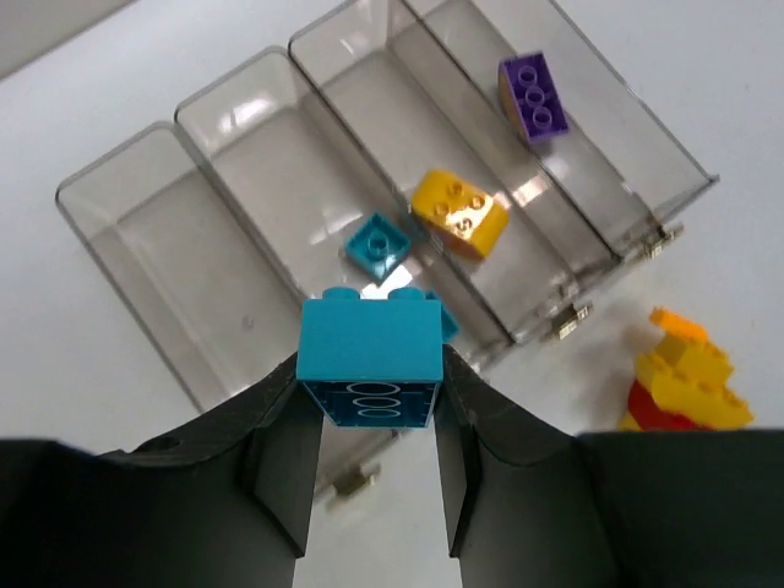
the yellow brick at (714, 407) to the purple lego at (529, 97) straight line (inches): 9
